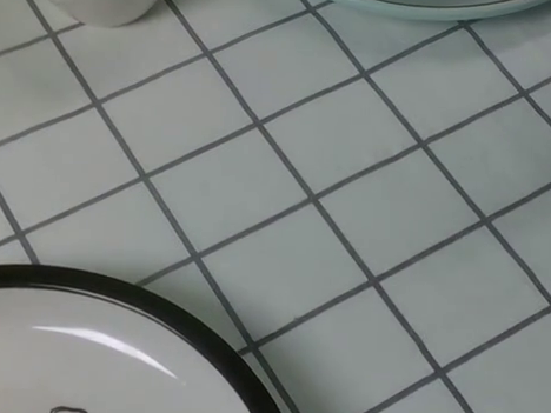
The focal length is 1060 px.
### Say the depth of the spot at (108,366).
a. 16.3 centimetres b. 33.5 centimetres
b.

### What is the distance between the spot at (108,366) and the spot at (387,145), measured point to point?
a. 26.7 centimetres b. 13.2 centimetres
b.

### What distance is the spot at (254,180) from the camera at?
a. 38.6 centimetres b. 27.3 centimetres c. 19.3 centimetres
a.

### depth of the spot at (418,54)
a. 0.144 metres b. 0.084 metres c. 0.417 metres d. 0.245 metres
c.

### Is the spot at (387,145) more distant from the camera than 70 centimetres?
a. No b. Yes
a.

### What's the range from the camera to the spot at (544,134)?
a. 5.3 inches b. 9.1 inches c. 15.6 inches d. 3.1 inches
c.

